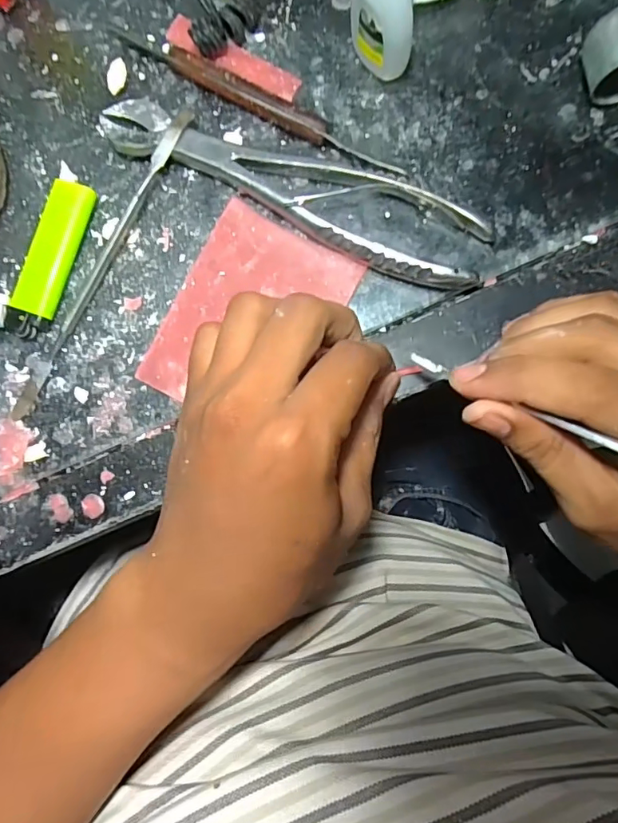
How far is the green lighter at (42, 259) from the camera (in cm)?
25.5
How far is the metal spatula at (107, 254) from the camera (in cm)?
25.3
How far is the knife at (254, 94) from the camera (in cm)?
25.3
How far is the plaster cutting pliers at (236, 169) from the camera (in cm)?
24.8
